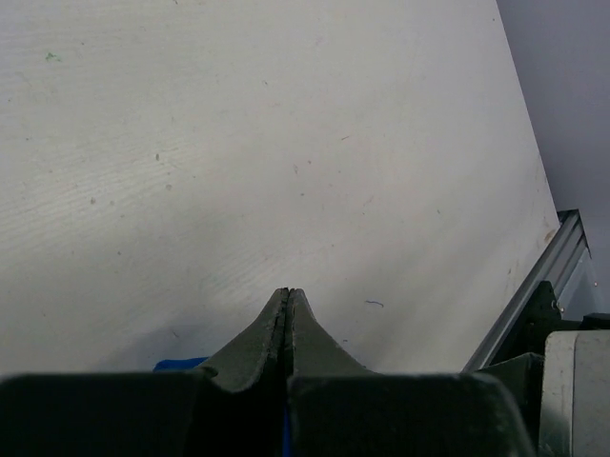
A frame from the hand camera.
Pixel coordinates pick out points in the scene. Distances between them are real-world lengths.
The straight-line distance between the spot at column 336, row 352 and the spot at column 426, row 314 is 30.6 centimetres.
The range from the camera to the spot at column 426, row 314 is 36.5 centimetres.
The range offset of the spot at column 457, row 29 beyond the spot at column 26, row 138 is 27.4 centimetres.
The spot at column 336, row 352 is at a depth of 8.3 centimetres.
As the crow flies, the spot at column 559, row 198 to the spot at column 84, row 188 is 72.0 centimetres.
